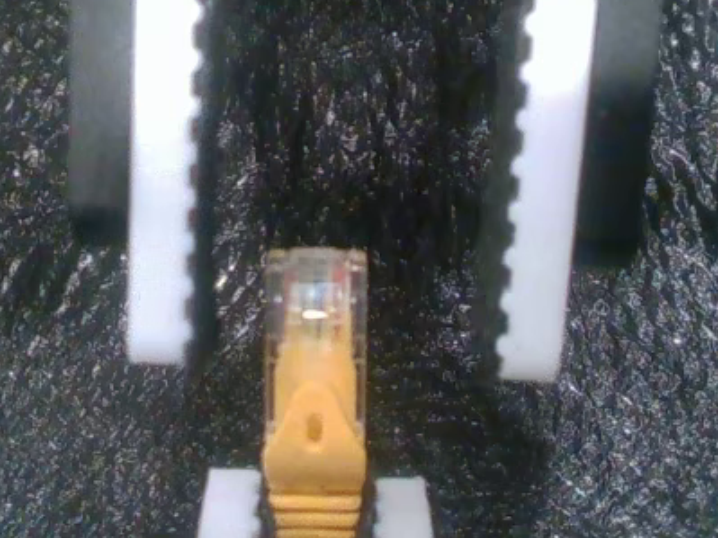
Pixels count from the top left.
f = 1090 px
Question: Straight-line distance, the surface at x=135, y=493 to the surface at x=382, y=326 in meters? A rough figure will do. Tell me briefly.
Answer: The real-world distance between the surface at x=135, y=493 and the surface at x=382, y=326 is approximately 0.11 meters.

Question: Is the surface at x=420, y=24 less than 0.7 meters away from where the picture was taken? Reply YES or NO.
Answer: YES

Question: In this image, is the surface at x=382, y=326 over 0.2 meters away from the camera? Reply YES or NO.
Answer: YES

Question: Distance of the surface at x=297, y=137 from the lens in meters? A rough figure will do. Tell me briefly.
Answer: Relative to the camera, the surface at x=297, y=137 sits at a depth of 0.41 meters.

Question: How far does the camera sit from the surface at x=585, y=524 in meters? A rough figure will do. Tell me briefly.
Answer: The distance between the lens and the surface at x=585, y=524 is 0.39 meters.

